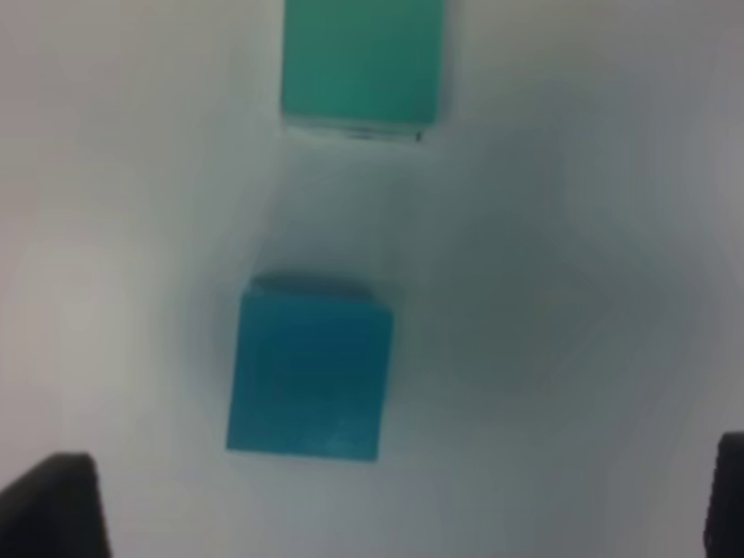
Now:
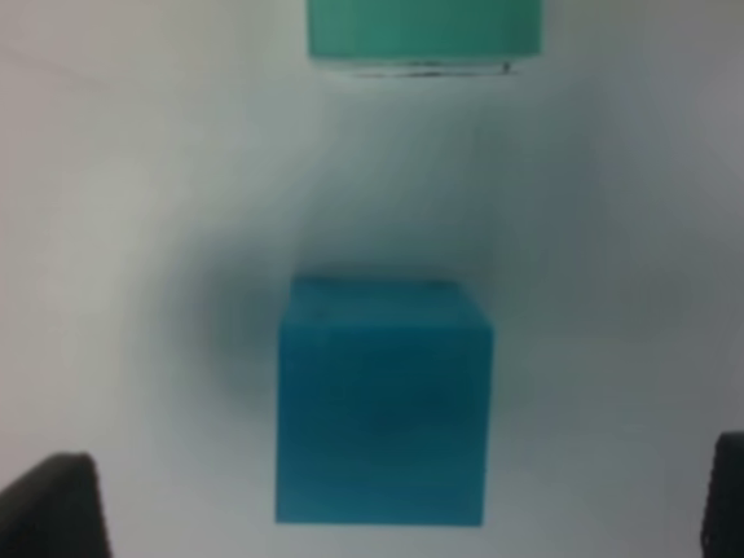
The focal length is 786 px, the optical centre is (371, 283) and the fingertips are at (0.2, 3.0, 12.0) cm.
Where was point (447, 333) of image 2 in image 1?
[360, 313]
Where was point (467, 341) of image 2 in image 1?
[372, 321]
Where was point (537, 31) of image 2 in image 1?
[433, 107]
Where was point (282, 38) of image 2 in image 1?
[262, 103]
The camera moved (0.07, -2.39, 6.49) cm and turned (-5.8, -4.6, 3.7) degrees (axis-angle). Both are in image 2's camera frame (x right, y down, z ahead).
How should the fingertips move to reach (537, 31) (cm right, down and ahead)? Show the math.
Match in image 1: (433, 107)
Lens distortion: small
Without the rotation = (433, 107) rotated by (5.8, 4.6, -3.7) degrees = (485, 13)
Disparity in x = 485 − 537 = -52 px
Pixels from centre = 485 − 371 = 114 px
Depth = (focal length × move right − pixels from centre × move ahead) ÷ disparity = (786 × 0.07 − 114 × 6.49) ÷ (-52) = (55.02 − 739.86) ÷ (-52) = -684.84 ÷ (-52) = 13.2 cm
Right of the camera = (x − centre x) × depth ÷ focal length = (537 − 371) × 13.2 ÷ 786 = 2.8 cm
Down from the camera = (y − centre y) × depth ÷ focal length = (31 − 283) × 13.2 ÷ 786 = -4.2 cm
Offset = (right, down, depth) − fingertips = (2.8, -4.2, 13.2) − (0.2, 3.0, 12.0) = (2.6, -7.2, 1.2) cm
If I closed now, would that point be between the fingertips? no
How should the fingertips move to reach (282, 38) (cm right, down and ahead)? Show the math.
Match in image 1: (262, 103)
Lens distortion: small
Without the rotation = (262, 103) rotated by (5.8, 4.6, -3.7) degrees = (309, 25)
Disparity in x = 309 − 282 = 27 px
Pixels from centre = 309 − 371 = -62 px
Depth = (focal length × move right − pixels from centre × move ahead) ÷ disparity = (786 × 0.07 − (-62) × 6.49) ÷ 27 = (55.02 − (-402.38)) ÷ 27 = 457.4 ÷ 27 = 16.9 cm
Right of the camera = (x − centre x) × depth ÷ focal length = (282 − 371) × 16.9 ÷ 786 = -1.9 cm
Down from the camera = (y − centre y) × depth ÷ focal length = (38 − 283) × 16.9 ÷ 786 = -5.3 cm
Offset = (right, down, depth) − fingertips = (-1.9, -5.3, 16.9) − (0.2, 3.0, 12.0) = (-2.1, -8.3, 4.9) cm
If I closed now, would that point be between the fingertips? no
